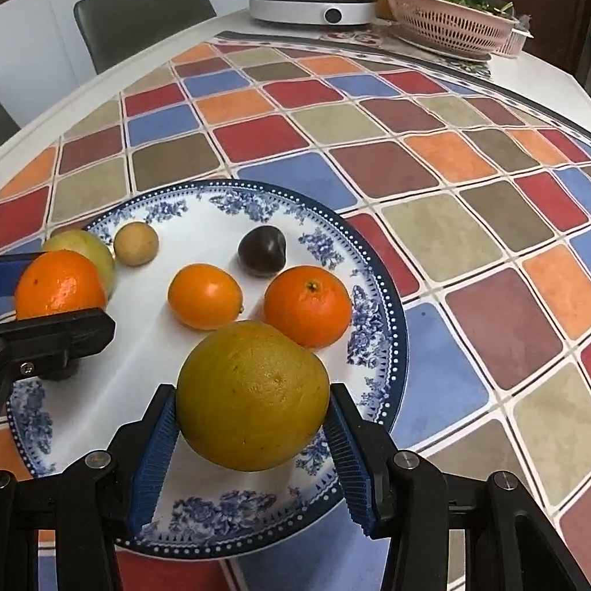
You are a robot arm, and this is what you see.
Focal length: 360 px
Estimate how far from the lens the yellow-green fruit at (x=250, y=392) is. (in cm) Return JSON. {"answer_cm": 9.6}
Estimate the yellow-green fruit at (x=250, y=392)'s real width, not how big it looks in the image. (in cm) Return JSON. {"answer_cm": 4.6}
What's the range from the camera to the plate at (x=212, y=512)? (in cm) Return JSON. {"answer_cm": 12.6}
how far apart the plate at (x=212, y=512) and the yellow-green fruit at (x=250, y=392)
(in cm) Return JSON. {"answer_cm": 7.1}
